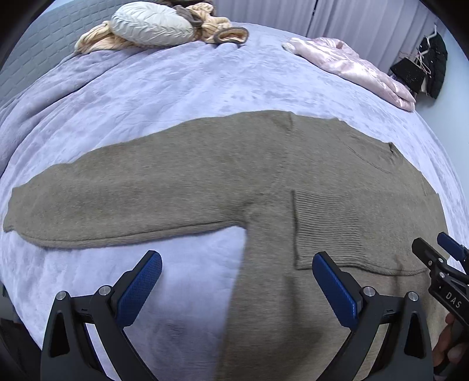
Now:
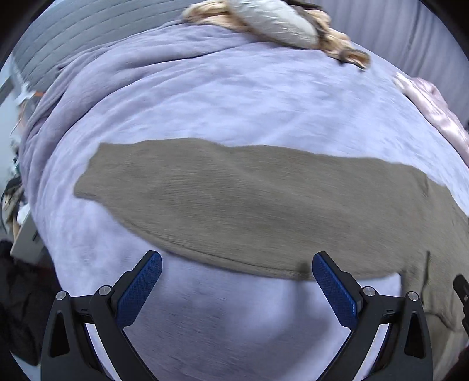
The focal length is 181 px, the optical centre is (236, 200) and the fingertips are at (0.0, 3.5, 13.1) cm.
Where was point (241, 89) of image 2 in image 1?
[96, 109]
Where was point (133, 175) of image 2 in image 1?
[27, 203]
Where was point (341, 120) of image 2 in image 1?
[170, 100]
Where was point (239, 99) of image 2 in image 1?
[90, 119]
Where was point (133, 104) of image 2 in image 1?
[29, 150]
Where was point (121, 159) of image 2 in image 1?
[22, 195]
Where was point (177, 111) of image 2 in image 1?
[52, 146]
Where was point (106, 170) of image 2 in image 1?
[15, 206]
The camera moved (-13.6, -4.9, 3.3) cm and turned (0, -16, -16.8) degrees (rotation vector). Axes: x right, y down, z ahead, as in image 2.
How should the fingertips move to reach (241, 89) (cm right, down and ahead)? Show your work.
In image 1: (96, 109)
Lens distortion: too large to triangulate
Depth: about 25.0 cm
Right of the camera: about 0.8 cm
Down from the camera: about -17.7 cm
From the fingertips = (right, down, depth) - fingertips = (0.8, -17.7, 25.0) - (0.0, 3.5, 13.1) = (0.8, -21.2, 11.9) cm
Between the fingers? no
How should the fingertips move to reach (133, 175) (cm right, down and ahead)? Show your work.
In image 1: (27, 203)
Lens distortion: too large to triangulate
Depth: about 16.2 cm
Right of the camera: about -10.4 cm
Down from the camera: about -2.6 cm
From the fingertips = (right, down, depth) - fingertips = (-10.4, -2.6, 16.2) - (0.0, 3.5, 13.1) = (-10.4, -6.1, 3.1) cm
Between the fingers? no
